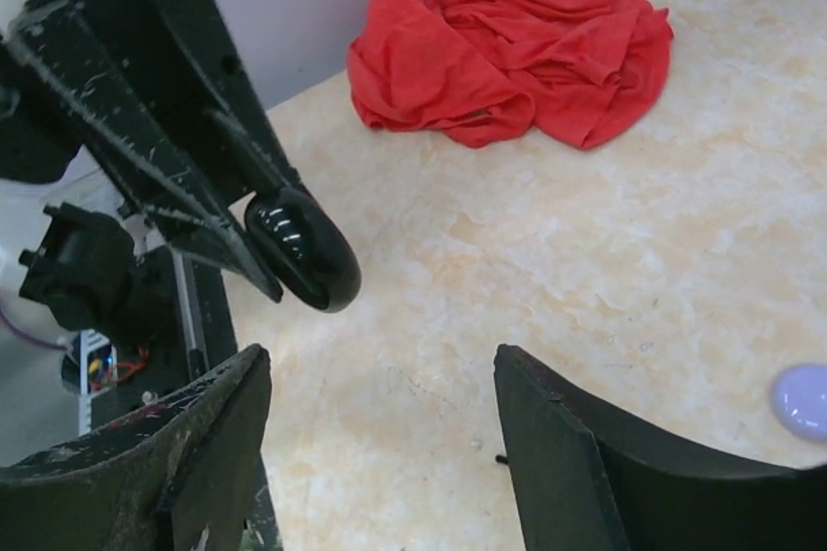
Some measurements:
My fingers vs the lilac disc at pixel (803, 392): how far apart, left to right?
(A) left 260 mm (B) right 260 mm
(B)

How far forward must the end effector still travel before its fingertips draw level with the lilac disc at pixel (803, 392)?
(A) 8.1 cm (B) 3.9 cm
(A)

